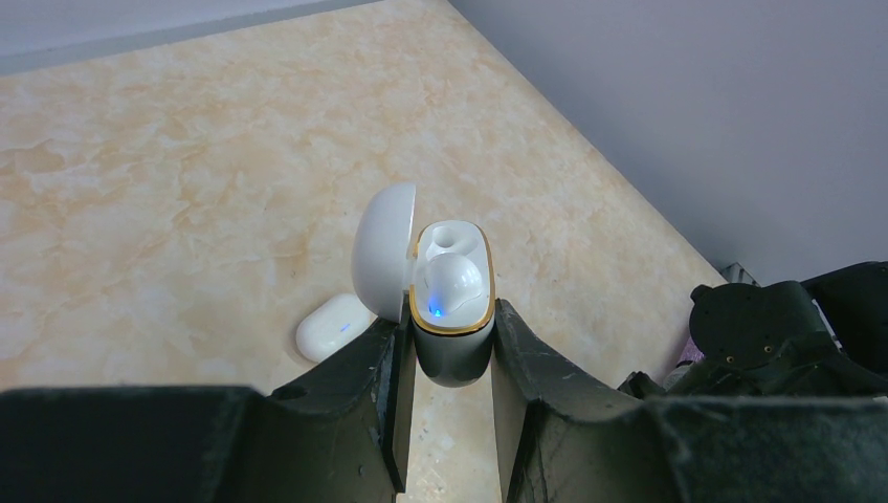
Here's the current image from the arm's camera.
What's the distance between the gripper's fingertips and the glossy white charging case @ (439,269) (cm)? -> About 4 centimetres from the glossy white charging case @ (439,269).
